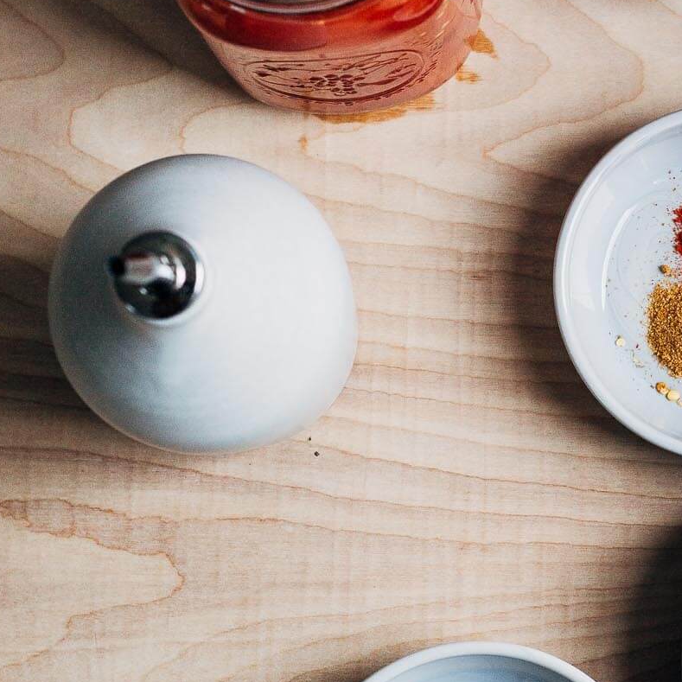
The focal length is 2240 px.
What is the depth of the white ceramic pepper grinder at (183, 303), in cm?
64.5
